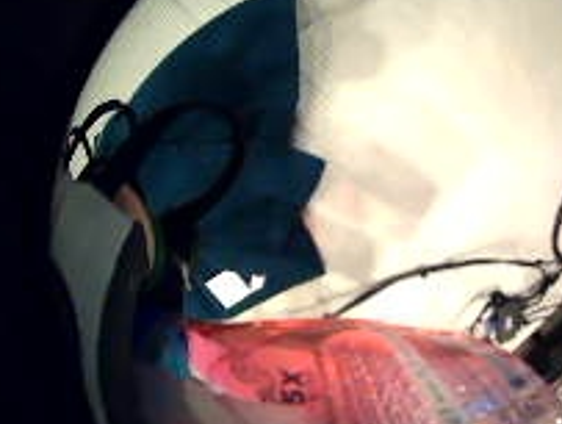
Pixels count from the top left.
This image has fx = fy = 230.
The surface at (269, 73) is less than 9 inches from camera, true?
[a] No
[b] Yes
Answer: [b]
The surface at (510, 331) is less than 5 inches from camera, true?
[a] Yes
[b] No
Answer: [b]
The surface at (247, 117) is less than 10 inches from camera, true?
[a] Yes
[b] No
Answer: [a]
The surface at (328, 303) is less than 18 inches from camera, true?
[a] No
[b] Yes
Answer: [b]
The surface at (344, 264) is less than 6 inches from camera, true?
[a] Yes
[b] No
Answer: [b]
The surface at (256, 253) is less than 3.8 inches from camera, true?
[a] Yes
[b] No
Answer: [b]
